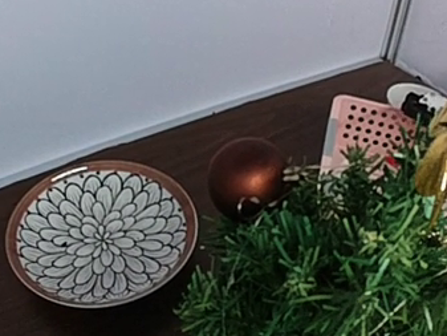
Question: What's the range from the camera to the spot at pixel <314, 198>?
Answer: 21.2 centimeters from the camera.

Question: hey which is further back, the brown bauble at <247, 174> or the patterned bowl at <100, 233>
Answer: The patterned bowl, by depth.

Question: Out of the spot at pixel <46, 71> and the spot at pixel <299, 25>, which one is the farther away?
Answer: I'd go with the spot at pixel <299, 25>.

